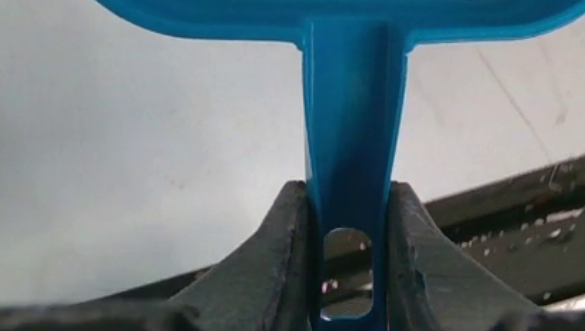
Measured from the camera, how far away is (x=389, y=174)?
0.126 meters

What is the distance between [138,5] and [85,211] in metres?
0.242

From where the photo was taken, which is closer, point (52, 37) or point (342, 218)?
point (342, 218)

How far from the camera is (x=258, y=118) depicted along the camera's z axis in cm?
32.8

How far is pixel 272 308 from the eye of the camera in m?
0.078

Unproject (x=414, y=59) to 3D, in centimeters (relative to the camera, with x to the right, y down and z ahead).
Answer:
(6.5, -5.6, 32.0)

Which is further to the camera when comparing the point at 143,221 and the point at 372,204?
the point at 143,221

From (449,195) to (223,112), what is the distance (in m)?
0.129

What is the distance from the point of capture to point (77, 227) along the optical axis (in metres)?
0.341

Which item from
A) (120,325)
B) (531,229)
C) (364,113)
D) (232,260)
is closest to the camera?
(120,325)

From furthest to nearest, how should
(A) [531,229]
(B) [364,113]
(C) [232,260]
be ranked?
(A) [531,229]
(B) [364,113]
(C) [232,260]

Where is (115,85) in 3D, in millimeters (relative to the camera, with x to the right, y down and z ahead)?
(-91, -42, 330)

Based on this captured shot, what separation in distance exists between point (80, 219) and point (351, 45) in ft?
0.847

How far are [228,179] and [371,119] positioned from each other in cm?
21.7

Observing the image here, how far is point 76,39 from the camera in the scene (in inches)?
12.91

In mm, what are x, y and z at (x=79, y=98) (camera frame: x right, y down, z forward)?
(-109, -36, 332)

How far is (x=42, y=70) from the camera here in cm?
33.1

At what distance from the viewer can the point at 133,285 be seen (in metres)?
0.343

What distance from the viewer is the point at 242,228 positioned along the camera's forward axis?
33.6cm

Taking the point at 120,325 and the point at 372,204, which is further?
the point at 372,204

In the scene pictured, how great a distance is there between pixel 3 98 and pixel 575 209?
12.18 inches

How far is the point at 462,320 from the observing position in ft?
0.232

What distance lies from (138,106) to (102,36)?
0.040 m
